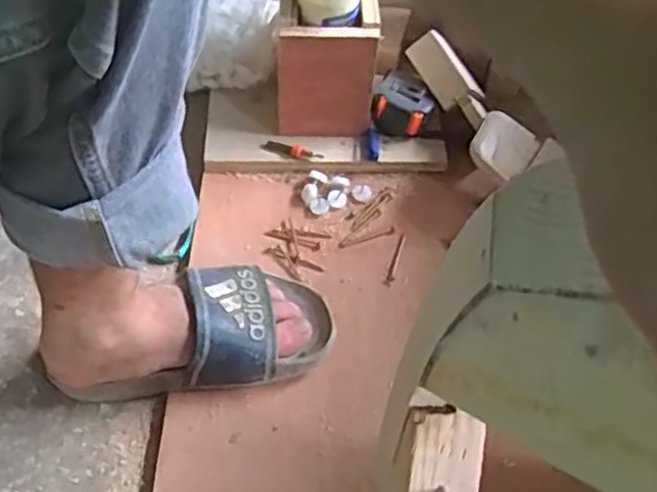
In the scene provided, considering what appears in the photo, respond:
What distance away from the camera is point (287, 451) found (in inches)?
22.25

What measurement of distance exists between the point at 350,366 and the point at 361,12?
34.4cm

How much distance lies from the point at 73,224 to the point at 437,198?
457 millimetres

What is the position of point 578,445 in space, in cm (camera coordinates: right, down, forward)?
(6.8, 5.4, 18.8)

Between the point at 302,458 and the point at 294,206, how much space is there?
0.885 feet

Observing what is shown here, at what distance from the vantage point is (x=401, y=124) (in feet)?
2.469

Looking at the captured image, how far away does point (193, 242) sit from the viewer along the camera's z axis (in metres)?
0.680

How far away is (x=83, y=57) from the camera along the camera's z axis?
0.868 feet

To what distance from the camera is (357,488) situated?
1.793 feet

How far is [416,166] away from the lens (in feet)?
2.466

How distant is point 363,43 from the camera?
0.665 m

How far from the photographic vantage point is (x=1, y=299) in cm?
65.4

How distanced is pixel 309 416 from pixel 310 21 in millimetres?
366

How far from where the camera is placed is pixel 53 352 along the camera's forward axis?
545 mm

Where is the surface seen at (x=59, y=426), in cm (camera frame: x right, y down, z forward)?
(-23.3, 15.6, 58.4)

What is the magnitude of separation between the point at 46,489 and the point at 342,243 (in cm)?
34.8

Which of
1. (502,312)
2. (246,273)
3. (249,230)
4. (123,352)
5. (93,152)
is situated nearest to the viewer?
(502,312)

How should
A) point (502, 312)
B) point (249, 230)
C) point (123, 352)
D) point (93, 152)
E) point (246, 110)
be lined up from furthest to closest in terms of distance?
point (246, 110) > point (249, 230) > point (123, 352) > point (93, 152) > point (502, 312)

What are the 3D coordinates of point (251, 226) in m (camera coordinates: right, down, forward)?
(-0.079, -0.021, 0.702)

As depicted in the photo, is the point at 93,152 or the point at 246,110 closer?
the point at 93,152

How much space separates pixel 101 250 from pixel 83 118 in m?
0.101

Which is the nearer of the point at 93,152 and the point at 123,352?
the point at 93,152

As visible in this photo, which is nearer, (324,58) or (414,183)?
(324,58)
